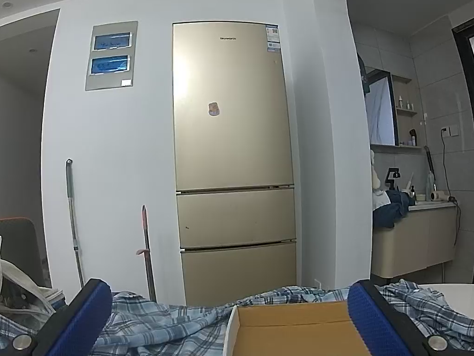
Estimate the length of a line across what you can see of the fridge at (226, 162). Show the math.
Real size ~ 51.1 cm
Edges: (175, 165), (291, 160)
Apparent size = sqrt((291 - 175)**2 + (165 - 160)**2) = 116 px
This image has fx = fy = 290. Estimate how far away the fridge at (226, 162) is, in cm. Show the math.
Depth = focal length * real size / apparent size = 290 * 51.1 / 116 = 127.8 cm
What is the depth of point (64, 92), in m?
1.561
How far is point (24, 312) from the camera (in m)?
0.343
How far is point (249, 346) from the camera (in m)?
0.381
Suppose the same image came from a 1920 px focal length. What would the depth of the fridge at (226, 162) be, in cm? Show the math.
Depth = focal length * real size / apparent size = 1920 * 51.1 / 116 = 845.8 cm
